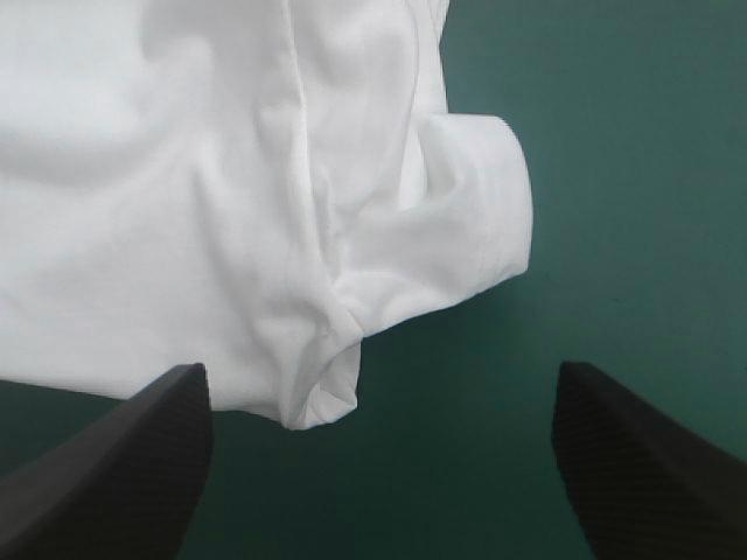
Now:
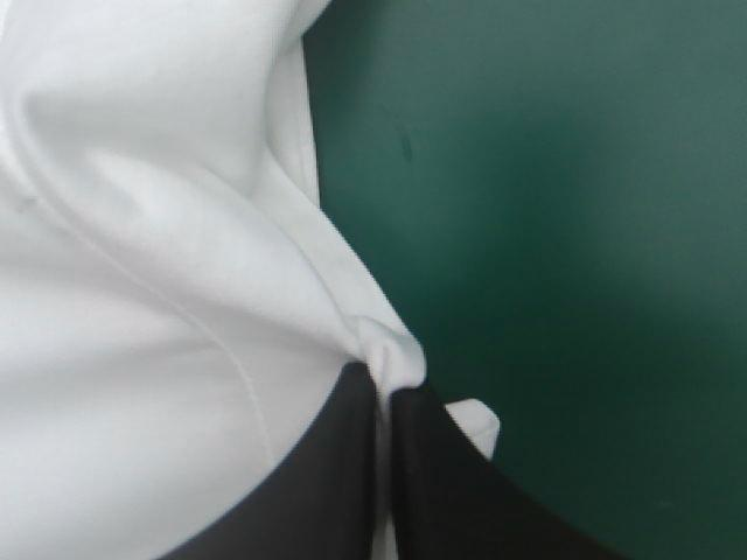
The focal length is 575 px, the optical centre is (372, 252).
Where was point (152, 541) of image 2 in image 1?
[250, 260]
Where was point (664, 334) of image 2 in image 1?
[654, 185]
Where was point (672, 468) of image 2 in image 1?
[635, 279]
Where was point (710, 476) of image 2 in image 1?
[657, 288]
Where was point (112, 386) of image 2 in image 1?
[263, 123]
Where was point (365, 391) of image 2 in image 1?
on the gripper
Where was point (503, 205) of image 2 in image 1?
[577, 75]
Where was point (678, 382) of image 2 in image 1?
[654, 220]
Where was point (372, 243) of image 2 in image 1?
[478, 79]
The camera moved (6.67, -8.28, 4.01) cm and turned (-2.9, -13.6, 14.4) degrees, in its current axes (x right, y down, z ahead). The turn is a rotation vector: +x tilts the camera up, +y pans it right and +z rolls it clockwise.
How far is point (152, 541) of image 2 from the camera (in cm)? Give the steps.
Match in image 1: (250, 260)
Lens distortion: small
Without the rotation = (250, 260) rotated by (2.9, 13.6, -14.4) degrees = (389, 244)
Shift in y = 244 - 541 = -297 px
Pixels from centre = 244 - 252 = -8 px
Depth = (focal length × move down - pixels from centre × move ahead) / shift = (575 × (-8.28) - (-8) × 4.01) / (-297) = (-4761 - (-32.08)) / (-297) = -4728.92 / (-297) = 15.9 cm
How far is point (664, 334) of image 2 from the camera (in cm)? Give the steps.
Match in image 1: (654, 185)
Lens distortion: small
Without the rotation = (654, 185) rotated by (2.9, 13.6, -14.4) degrees = (817, 43)
Shift in y = 43 - 334 = -291 px
Pixels from centre = 43 - 252 = -209 px
Depth = (focal length × move down - pixels from centre × move ahead) / shift = (575 × (-8.28) - (-209) × 4.01) / (-291) = (-4761 - (-838.09)) / (-291) = -3922.91 / (-291) = 13.5 cm
